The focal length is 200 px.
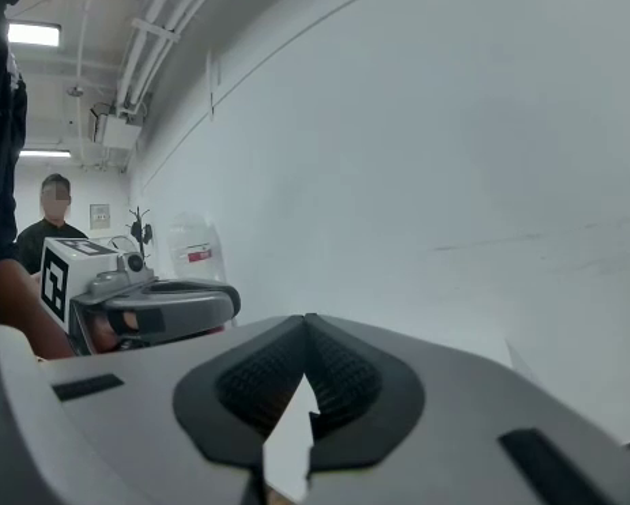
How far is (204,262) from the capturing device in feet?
4.121

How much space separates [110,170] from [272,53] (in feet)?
17.414

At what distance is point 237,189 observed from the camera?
1.104 m

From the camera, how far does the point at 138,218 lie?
2.287 metres

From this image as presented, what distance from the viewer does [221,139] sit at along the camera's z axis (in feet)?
3.696

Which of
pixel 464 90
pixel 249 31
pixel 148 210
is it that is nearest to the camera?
pixel 464 90

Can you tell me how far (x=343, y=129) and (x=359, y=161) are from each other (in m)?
0.143

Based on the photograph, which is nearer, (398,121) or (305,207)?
(398,121)

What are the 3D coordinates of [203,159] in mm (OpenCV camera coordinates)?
(-832, -668, 1294)

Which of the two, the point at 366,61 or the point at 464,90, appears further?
the point at 366,61

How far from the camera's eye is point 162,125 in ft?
5.906

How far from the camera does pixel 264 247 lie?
104.7 cm

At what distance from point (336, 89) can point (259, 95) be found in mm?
493

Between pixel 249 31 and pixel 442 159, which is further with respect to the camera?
pixel 249 31

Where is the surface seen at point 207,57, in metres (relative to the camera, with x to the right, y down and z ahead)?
(-0.852, -1.519, 1.055)

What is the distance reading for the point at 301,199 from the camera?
0.857 metres

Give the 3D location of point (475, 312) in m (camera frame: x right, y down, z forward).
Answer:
(0.496, 0.202, 0.561)

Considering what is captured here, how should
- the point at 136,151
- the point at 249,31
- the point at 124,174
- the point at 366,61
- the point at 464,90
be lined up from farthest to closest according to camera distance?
the point at 124,174
the point at 136,151
the point at 249,31
the point at 366,61
the point at 464,90

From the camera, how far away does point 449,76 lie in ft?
1.417

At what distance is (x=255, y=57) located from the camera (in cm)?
82.8

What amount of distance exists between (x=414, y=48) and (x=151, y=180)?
320.1cm

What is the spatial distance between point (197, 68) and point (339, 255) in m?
2.022

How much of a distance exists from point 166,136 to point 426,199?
2578 millimetres
